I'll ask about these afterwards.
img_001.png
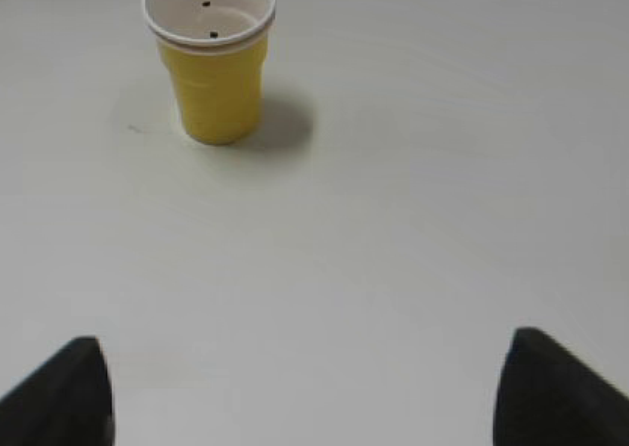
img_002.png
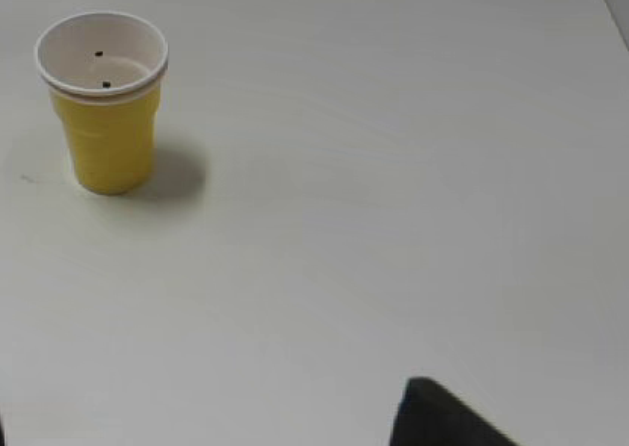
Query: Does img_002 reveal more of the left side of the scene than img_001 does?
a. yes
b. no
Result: b
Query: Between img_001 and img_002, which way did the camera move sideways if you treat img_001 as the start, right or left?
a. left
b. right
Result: b
